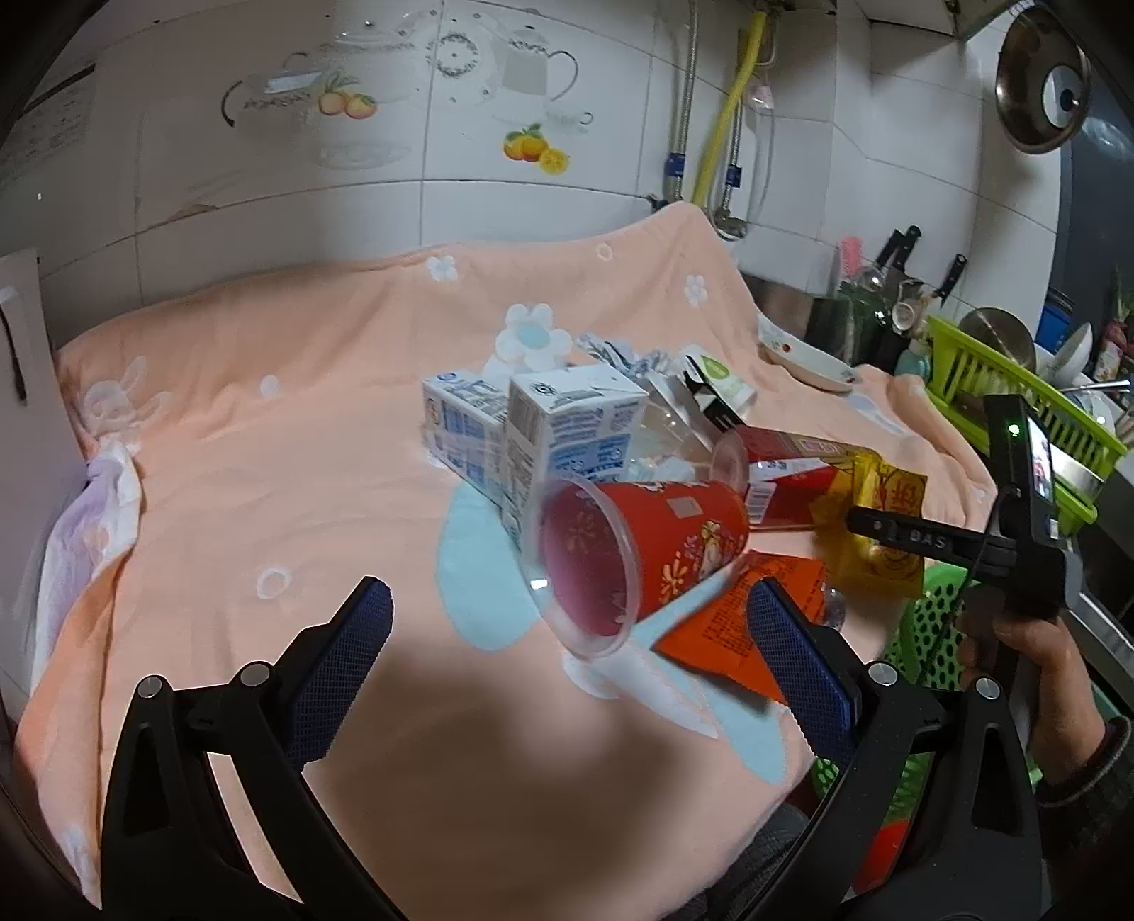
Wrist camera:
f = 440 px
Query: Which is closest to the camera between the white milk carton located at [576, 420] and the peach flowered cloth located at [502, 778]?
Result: The peach flowered cloth is the nearer one.
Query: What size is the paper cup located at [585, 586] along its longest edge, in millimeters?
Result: That's around 107 millimeters.
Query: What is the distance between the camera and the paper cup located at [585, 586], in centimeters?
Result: 22.4 centimeters or so.
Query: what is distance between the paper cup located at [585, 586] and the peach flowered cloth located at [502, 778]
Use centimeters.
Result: approx 10.9 centimeters
